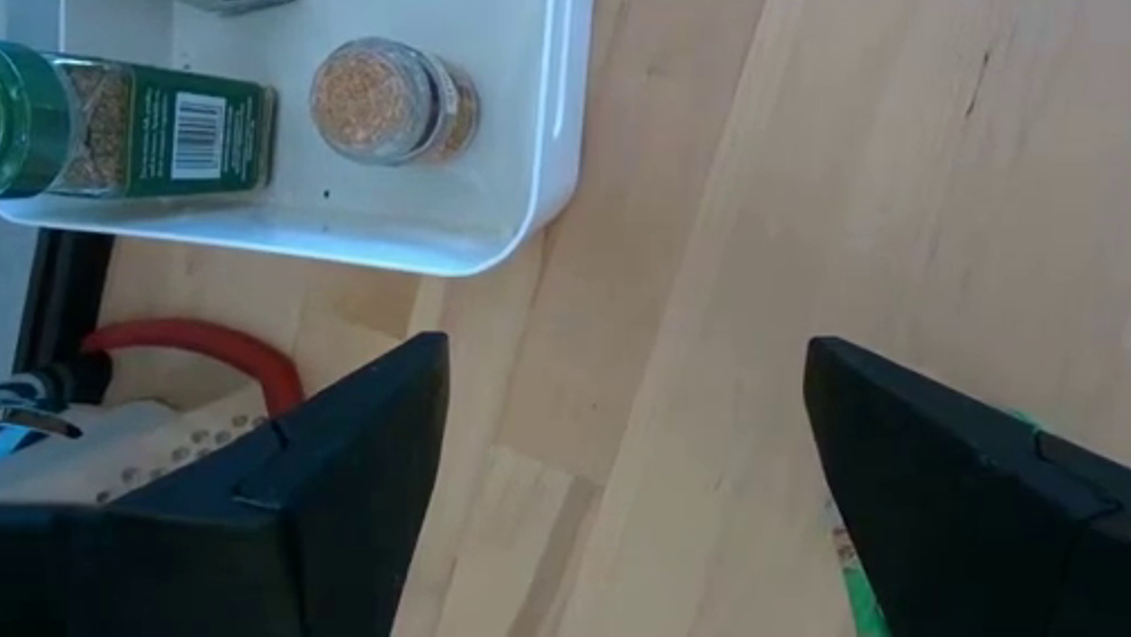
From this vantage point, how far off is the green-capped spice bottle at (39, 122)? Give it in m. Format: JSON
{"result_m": 0.194}
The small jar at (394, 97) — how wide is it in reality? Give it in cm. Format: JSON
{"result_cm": 3.9}
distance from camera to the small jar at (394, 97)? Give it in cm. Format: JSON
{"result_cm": 21.9}
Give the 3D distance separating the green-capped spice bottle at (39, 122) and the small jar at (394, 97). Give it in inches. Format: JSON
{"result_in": 3.7}
